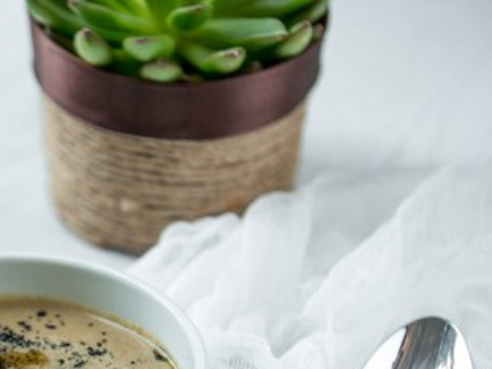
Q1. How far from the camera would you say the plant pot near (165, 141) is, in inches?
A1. 28.6in

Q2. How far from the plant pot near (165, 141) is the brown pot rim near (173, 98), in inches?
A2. 0.7in

